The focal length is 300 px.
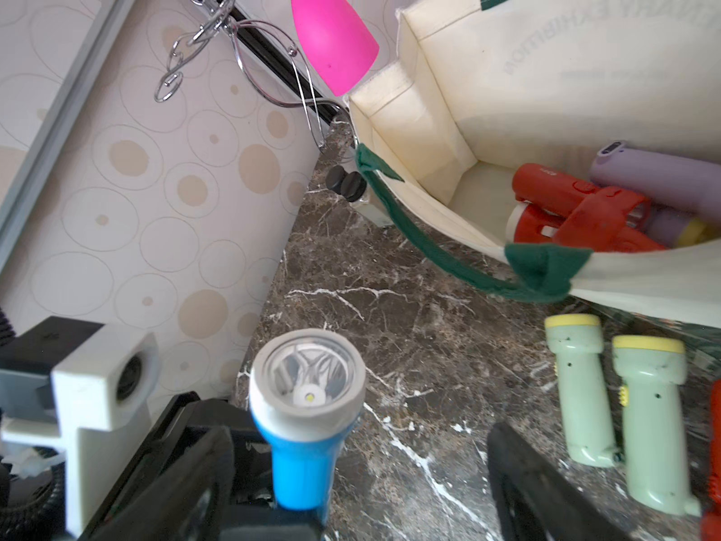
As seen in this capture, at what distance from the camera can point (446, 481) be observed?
13.86 inches

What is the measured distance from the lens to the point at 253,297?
2.458ft

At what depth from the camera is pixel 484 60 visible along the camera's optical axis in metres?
0.303

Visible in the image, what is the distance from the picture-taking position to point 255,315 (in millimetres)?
764

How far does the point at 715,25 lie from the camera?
7.08 inches

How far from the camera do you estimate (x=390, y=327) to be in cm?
46.3

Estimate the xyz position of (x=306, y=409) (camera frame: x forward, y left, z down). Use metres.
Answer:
(0.115, 0.020, 0.049)

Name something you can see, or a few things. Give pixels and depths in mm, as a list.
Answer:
- lilac flashlight (677,181): 246 mm
- red flashlight (584,211): 242 mm

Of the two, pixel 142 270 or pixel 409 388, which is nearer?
pixel 409 388

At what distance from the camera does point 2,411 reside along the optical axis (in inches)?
4.70

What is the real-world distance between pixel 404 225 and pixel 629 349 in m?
0.219

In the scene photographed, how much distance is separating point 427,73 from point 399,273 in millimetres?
258

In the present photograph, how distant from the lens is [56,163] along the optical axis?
18.76 inches

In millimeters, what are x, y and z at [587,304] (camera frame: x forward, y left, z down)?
(317, -237, 33)

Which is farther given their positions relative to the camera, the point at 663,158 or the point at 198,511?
the point at 663,158

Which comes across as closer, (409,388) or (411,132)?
(411,132)

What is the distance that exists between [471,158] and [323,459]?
0.401m

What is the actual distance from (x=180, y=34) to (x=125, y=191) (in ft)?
0.960
